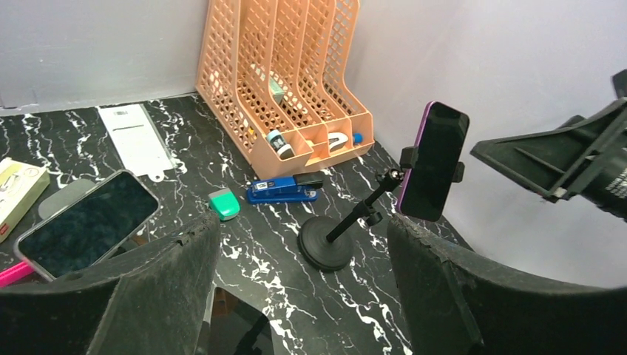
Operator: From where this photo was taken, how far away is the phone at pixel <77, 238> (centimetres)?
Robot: About 36.6 cm from the camera.
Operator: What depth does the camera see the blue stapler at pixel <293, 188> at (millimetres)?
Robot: Approximately 629 mm.
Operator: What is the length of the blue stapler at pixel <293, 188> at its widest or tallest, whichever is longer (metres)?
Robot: It's 0.150 m long.
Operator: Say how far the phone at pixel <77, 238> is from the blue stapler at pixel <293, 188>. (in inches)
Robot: My estimate is 14.1 in.
